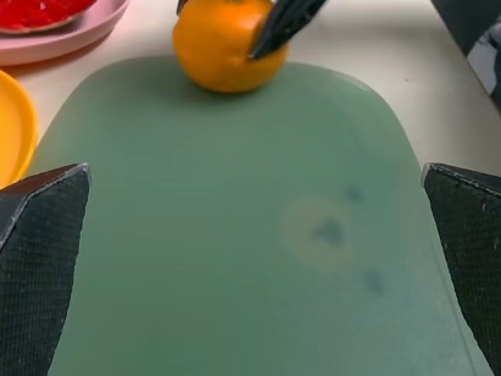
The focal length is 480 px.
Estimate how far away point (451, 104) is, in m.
0.320
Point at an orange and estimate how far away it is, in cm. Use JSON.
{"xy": [220, 23], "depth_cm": 27.7}
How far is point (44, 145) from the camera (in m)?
0.263
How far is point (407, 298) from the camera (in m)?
0.200
